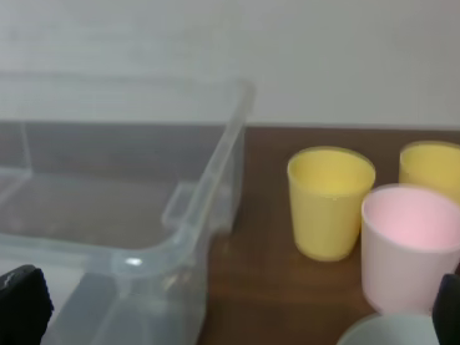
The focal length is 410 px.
(1) What's the distance from the claw tips to the pink cup located at 418,224? Round it.
Solution: 28 cm
